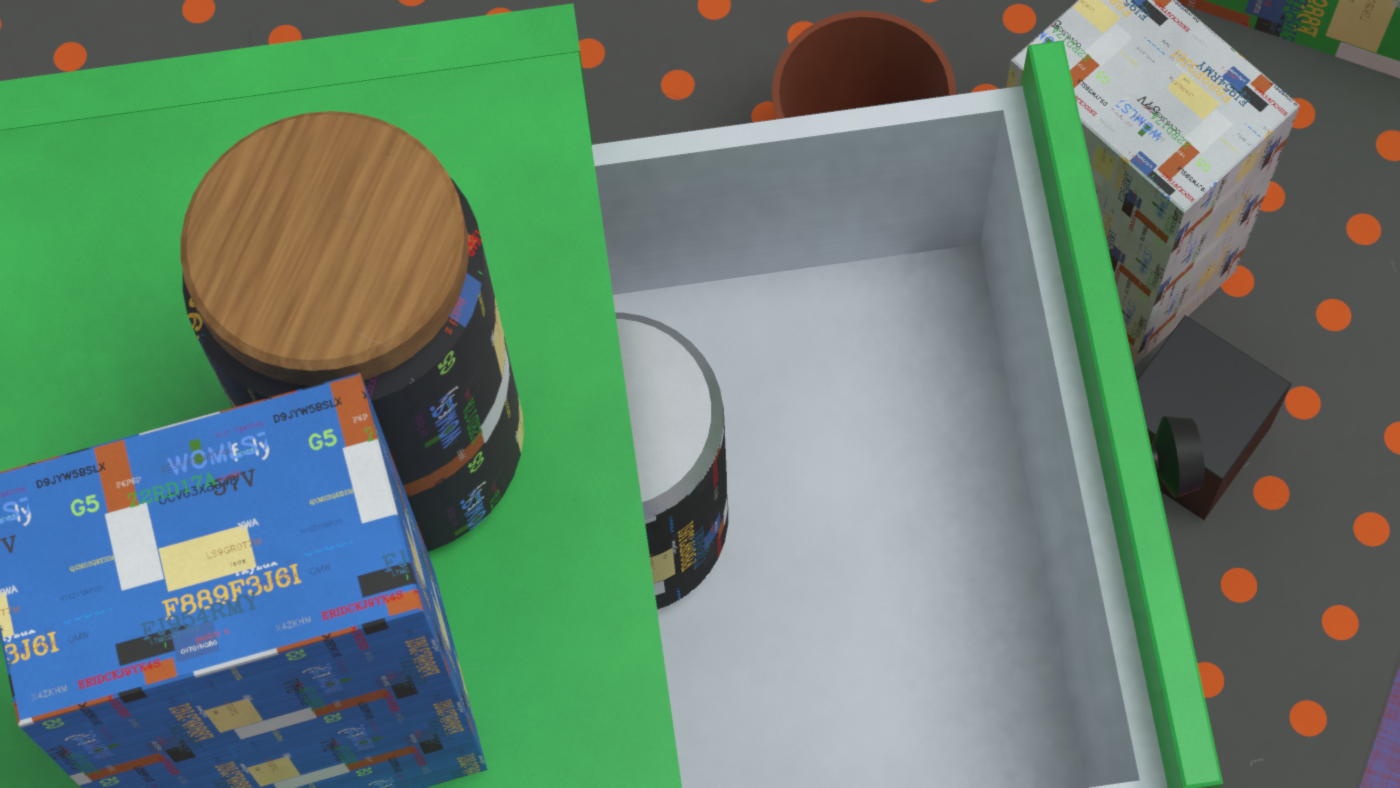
Input: Of the two, the jar seen at 362,292 and point 214,403, which is closest to the camera?
Output: the jar seen at 362,292
Input: Measured from the camera, is the cube seen at 1215,402 farther than the box seen at 232,607? True or false?
Output: true
Input: From the camera's viewpoint, is point 512,21 closer in than point 600,98? True or false?
Output: true
Input: At what distance from the camera does point 1149,245 appear, in millimetres? A rough figure will do.
Output: 1098 millimetres
Input: How far into the scene is point 801,88, counting from the camera, in millimetres? A rough figure will do.
Output: 1190 millimetres
